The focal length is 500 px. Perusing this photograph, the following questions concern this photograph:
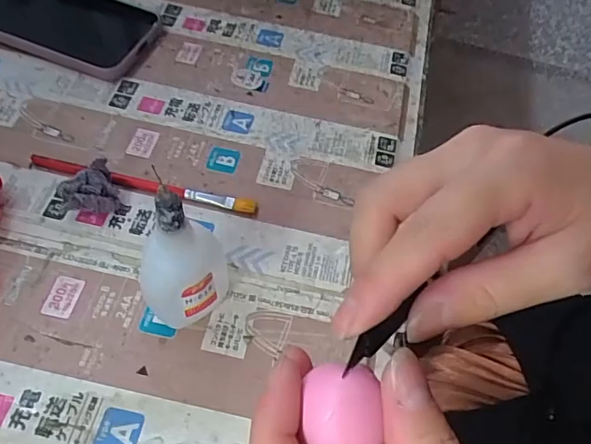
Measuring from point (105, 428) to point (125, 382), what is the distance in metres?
0.023

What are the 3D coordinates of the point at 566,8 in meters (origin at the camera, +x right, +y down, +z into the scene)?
(1.009, -0.795, 1.875)

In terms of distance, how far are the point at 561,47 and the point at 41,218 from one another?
189.0 centimetres

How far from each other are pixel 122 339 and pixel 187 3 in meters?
0.306

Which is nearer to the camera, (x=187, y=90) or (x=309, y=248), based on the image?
(x=309, y=248)

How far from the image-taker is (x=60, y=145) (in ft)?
1.102

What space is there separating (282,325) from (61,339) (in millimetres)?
116

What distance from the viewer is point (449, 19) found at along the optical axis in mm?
1726

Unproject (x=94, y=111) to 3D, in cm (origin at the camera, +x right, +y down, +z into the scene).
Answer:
(-14.2, -7.8, 35.5)

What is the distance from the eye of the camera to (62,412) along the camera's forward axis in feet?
0.804

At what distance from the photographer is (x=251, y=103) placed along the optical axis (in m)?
0.371

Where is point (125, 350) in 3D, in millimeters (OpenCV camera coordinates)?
(-89, 67, 263)

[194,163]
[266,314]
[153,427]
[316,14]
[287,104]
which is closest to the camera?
[153,427]

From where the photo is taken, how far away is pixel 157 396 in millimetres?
252

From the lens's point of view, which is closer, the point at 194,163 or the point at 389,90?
the point at 194,163

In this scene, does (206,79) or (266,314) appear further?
(206,79)

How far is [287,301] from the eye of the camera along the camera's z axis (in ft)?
0.934

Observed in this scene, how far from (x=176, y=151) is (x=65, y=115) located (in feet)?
0.276

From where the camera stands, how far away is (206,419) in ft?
0.812

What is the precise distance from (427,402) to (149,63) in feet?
1.119

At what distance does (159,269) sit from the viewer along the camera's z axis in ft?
0.755

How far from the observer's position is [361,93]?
384mm

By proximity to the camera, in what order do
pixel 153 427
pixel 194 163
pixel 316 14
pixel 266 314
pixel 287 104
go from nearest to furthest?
pixel 153 427 < pixel 266 314 < pixel 194 163 < pixel 287 104 < pixel 316 14
